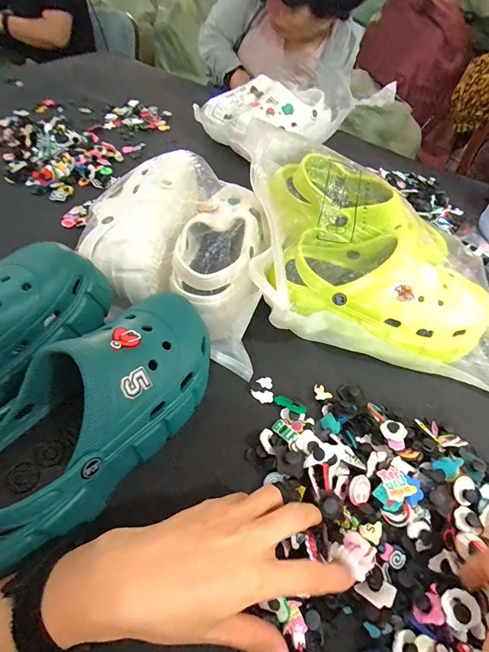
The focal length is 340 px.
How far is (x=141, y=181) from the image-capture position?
17.42 inches

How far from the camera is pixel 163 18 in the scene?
1849 mm

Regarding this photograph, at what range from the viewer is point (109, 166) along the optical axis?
0.65 m

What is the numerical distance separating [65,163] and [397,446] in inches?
27.09

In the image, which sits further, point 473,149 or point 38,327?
point 473,149

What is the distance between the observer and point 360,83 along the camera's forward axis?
1970 millimetres

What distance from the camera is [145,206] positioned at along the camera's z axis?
0.42m

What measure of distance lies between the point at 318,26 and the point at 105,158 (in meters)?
0.60

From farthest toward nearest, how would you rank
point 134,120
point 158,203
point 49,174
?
point 134,120 → point 49,174 → point 158,203

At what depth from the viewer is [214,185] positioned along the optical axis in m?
0.44

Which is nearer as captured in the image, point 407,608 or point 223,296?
point 407,608

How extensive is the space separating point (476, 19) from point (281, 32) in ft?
6.25

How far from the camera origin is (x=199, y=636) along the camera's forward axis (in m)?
0.20

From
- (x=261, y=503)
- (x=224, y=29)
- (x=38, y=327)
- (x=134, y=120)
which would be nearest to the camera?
(x=261, y=503)

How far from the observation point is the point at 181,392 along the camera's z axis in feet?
1.02

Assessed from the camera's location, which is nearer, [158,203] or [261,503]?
[261,503]

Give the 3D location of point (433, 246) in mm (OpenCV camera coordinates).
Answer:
(227, -95, 405)

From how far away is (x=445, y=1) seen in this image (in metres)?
1.76

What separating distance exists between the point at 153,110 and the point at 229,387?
0.77 meters

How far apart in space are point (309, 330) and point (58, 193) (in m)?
0.49

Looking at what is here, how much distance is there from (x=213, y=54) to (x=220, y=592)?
1.18 metres

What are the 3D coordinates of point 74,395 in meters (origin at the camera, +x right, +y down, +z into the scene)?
(-0.152, 0.062, 0.300)

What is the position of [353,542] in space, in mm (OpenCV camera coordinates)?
(84, 166, 258)
